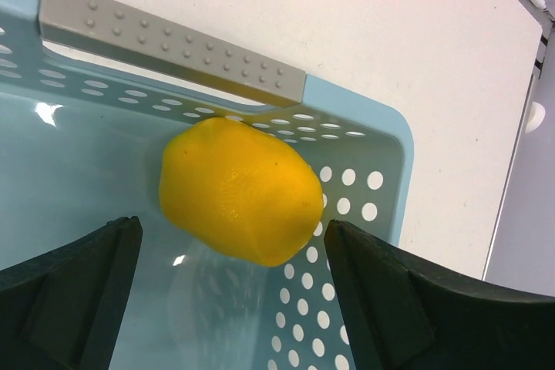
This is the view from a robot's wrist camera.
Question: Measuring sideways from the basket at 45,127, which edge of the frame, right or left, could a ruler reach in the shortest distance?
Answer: Left.

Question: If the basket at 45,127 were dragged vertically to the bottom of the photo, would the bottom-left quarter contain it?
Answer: Yes.

